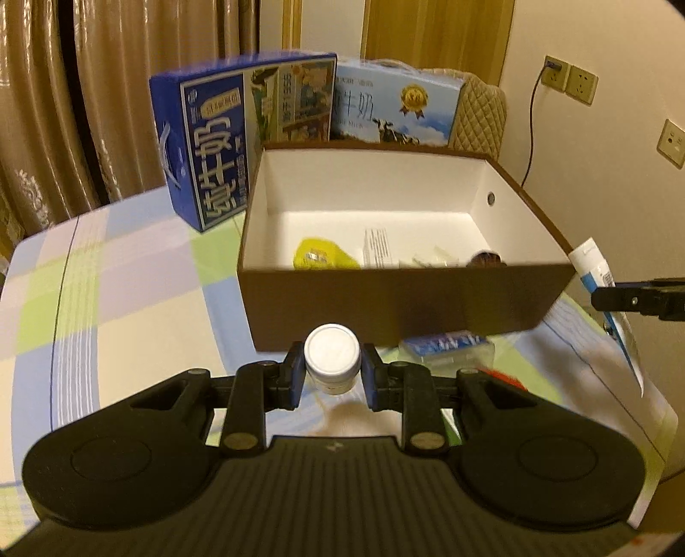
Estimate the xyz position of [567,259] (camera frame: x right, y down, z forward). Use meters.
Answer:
(0.258, -0.014, 0.286)

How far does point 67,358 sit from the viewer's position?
26.4 centimetres

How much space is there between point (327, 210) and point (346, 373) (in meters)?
0.38

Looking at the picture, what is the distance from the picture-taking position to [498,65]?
71.3 cm

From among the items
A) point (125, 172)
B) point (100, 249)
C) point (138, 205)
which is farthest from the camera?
point (125, 172)

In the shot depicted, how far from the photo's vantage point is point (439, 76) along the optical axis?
0.47m

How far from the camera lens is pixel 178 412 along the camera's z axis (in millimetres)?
67

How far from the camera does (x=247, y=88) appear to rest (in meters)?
0.35

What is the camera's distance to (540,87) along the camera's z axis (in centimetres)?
64.9

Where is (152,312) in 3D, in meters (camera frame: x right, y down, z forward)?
(-0.214, 0.047, 0.330)

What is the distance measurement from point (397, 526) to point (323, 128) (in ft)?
1.83

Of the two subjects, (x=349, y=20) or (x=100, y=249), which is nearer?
(x=100, y=249)

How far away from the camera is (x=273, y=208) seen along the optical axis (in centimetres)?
47.0

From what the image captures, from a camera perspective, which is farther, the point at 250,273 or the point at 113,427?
the point at 250,273

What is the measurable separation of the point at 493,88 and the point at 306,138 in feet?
2.04

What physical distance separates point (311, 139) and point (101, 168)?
3.850 ft

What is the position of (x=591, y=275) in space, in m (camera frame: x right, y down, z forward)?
(0.197, 0.003, 0.187)

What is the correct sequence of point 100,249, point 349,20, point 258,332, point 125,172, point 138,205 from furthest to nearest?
1. point 125,172
2. point 349,20
3. point 138,205
4. point 100,249
5. point 258,332

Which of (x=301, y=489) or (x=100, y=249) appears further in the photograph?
(x=100, y=249)

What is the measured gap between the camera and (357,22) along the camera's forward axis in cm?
52.4

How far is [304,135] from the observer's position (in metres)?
0.49

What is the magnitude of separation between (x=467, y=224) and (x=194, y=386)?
49.8 cm

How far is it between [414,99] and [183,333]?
482 millimetres
